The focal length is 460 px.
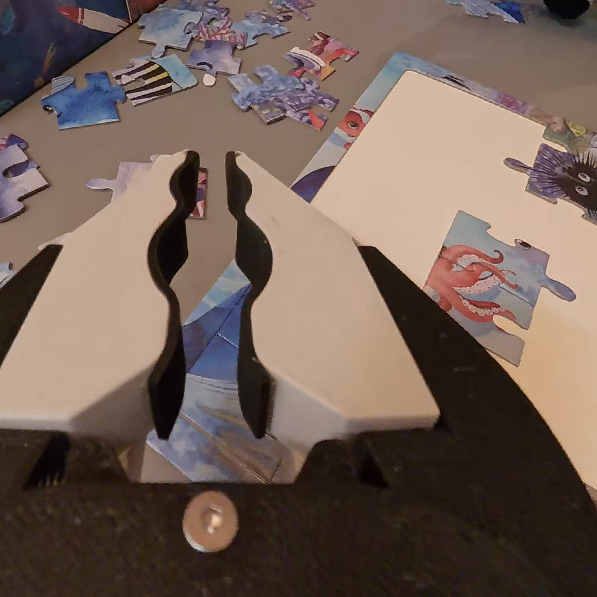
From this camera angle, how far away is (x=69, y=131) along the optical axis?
0.230 metres

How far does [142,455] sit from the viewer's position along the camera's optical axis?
172mm

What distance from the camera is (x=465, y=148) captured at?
0.289m

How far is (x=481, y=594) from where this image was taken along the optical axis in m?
0.056

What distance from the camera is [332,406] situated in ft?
0.236

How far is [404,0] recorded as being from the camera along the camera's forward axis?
1.182 ft

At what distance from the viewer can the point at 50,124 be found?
229mm

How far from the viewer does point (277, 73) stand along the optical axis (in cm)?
28.4

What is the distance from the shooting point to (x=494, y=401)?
7.7 centimetres

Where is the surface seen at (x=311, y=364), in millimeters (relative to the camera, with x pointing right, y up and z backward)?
(1, -9, -77)
